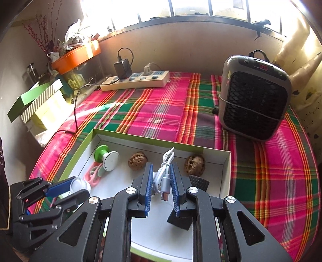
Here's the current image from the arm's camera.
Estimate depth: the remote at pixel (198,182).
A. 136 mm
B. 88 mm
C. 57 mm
A. 136 mm
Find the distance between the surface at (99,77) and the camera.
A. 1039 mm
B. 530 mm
B. 530 mm
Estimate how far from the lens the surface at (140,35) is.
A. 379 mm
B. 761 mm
A. 379 mm
